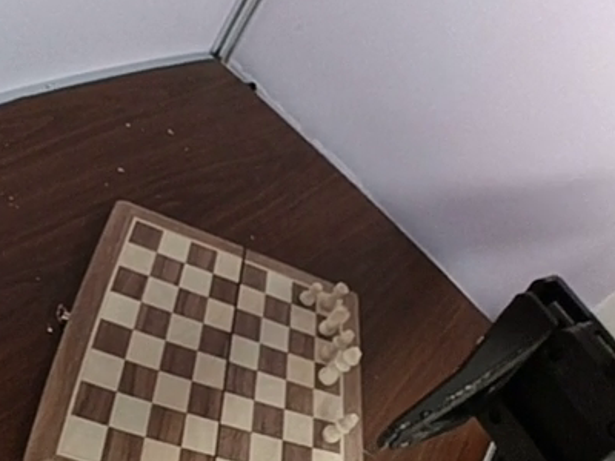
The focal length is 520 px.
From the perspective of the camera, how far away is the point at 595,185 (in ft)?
2.13

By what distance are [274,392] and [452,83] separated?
51.3 centimetres

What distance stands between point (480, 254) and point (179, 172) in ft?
1.54

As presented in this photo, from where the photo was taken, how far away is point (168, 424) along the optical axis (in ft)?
1.24

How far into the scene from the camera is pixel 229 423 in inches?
15.91

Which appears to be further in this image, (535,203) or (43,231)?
(535,203)

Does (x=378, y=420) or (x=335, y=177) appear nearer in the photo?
(x=378, y=420)

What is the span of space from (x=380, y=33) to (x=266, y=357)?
52.9cm

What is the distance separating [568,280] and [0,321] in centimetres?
73.3

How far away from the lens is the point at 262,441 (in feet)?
1.34

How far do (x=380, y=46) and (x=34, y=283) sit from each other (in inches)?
23.24

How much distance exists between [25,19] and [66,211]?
24.6 cm

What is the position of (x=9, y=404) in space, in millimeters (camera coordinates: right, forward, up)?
(-234, 342, -129)

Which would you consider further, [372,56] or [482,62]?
[372,56]

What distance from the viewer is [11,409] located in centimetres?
34.0

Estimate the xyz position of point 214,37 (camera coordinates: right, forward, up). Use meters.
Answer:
(-0.163, 0.863, 0.340)

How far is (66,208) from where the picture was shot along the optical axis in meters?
0.49

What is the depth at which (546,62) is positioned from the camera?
2.080ft

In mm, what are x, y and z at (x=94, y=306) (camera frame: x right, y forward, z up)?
(-182, 414, -62)

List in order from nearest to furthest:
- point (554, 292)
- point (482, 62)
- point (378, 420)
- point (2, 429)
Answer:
1. point (554, 292)
2. point (2, 429)
3. point (378, 420)
4. point (482, 62)

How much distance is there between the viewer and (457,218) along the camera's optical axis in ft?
2.57

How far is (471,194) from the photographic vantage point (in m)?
0.76

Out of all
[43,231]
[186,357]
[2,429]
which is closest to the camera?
[2,429]
